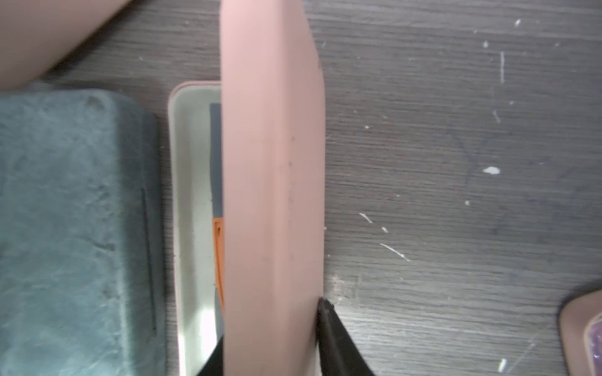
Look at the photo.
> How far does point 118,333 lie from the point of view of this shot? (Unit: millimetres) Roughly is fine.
about 91 mm
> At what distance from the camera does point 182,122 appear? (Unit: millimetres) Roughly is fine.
about 117 mm
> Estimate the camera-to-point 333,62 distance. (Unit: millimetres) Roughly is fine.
about 118 mm
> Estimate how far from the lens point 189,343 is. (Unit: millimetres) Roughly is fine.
about 118 mm
